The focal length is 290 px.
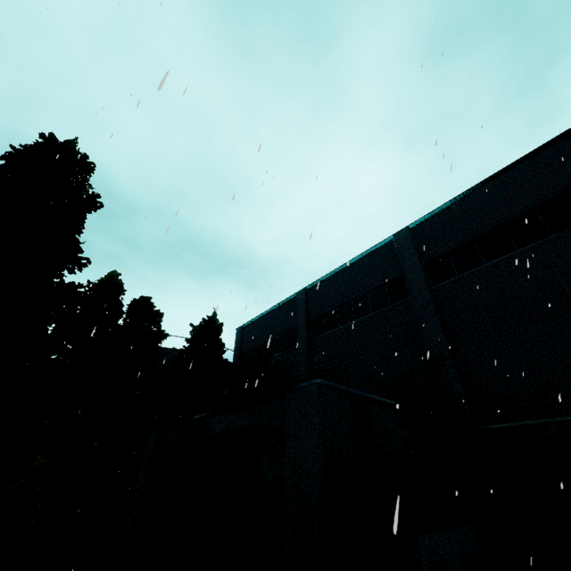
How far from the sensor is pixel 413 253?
1468cm

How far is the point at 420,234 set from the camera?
15078mm

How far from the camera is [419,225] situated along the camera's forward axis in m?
15.3

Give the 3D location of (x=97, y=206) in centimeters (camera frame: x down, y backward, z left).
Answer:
(-282, -1019, 670)

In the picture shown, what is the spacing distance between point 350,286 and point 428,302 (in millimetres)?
5190

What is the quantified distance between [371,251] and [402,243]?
2.14m

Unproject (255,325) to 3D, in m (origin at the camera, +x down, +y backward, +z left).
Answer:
(3.37, -24.20, 2.53)

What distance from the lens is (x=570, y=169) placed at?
36.0 ft

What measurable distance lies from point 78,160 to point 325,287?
46.9 feet

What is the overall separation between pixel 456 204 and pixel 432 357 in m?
7.70

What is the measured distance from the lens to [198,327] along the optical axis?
1678cm

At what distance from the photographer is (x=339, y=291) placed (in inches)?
711

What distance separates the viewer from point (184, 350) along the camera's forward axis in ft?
52.4

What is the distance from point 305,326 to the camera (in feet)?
62.0

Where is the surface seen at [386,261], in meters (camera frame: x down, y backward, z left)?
(-1.33, -16.08, -5.70)

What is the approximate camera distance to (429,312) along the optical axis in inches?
504
